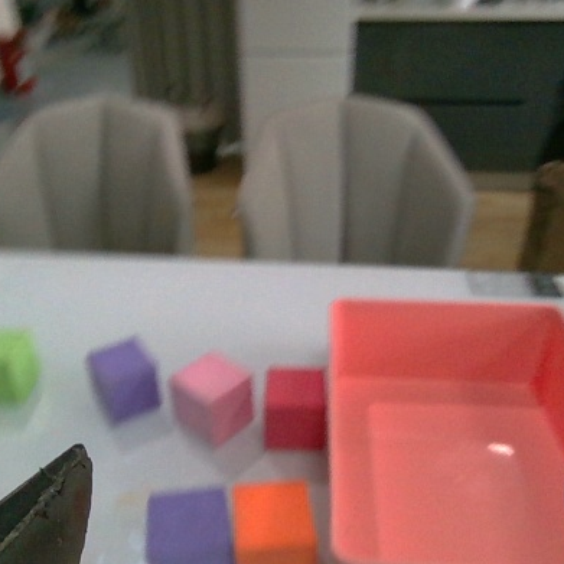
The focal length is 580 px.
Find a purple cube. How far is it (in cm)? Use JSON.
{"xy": [189, 543], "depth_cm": 40.9}
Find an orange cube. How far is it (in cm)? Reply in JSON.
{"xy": [273, 518], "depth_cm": 42.2}
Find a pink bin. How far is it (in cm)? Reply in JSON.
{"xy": [465, 406], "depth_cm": 58.6}
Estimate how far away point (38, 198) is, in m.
1.003
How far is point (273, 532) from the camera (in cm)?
41.2
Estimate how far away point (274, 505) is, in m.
0.430
